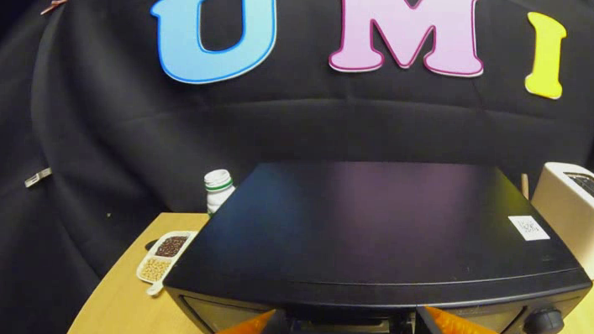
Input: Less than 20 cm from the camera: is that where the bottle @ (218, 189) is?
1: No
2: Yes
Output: 1
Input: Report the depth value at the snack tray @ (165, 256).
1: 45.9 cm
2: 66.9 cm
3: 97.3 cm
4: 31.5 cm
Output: 1
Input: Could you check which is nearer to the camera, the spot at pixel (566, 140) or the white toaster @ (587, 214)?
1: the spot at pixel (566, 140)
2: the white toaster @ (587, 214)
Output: 2
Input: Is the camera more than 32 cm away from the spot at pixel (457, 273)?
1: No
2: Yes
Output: 1
